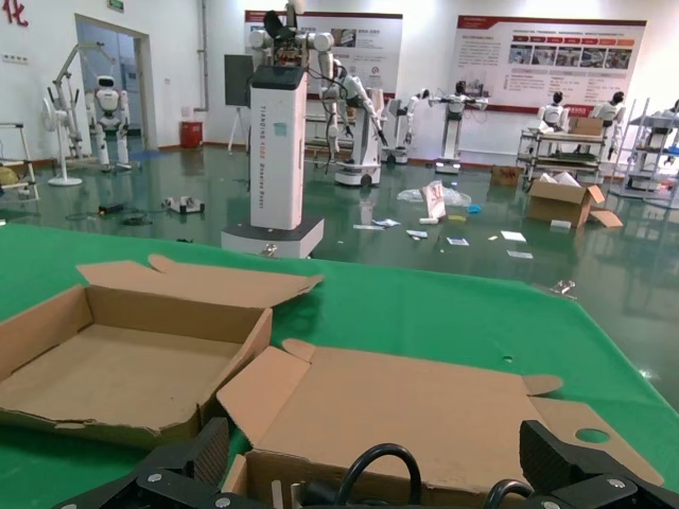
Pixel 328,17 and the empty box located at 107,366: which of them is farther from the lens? pixel 328,17
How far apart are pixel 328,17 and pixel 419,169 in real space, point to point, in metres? 2.80 metres
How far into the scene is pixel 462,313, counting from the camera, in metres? 0.63 metres
